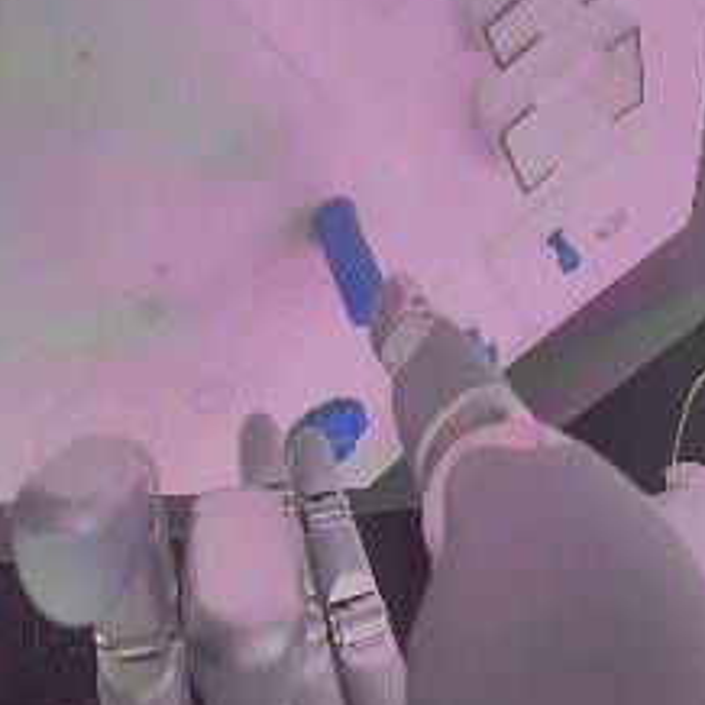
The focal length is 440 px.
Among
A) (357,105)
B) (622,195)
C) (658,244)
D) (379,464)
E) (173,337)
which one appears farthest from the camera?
(379,464)

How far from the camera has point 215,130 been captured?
5.61 inches

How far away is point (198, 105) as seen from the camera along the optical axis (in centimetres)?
13.3

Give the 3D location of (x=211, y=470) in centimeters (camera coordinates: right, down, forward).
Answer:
(-9.7, 6.0, 29.0)

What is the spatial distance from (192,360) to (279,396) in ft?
0.224

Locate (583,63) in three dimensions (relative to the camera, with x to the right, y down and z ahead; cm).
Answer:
(8.2, -9.7, 14.8)

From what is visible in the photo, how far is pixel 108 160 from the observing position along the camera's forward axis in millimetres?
131

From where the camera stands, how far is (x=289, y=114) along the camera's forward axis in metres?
0.149

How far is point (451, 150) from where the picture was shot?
18.7cm

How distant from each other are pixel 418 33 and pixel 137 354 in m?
0.153

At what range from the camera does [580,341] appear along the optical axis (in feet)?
1.401

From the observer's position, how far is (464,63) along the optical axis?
15.7 cm

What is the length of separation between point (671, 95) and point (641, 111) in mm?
23

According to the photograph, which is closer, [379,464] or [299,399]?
[299,399]

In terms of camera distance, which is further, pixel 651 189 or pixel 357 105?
pixel 651 189

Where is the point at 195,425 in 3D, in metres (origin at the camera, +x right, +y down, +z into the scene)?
(-0.092, 0.030, 0.249)

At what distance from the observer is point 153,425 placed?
0.758ft

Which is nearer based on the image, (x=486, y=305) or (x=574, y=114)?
(x=574, y=114)

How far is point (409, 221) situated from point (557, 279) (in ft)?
0.495

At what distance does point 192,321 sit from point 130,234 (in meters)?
0.050

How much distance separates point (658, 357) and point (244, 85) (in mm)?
750

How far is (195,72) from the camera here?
0.126m

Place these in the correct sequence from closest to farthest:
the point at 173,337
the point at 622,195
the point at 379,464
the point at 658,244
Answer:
1. the point at 173,337
2. the point at 622,195
3. the point at 658,244
4. the point at 379,464
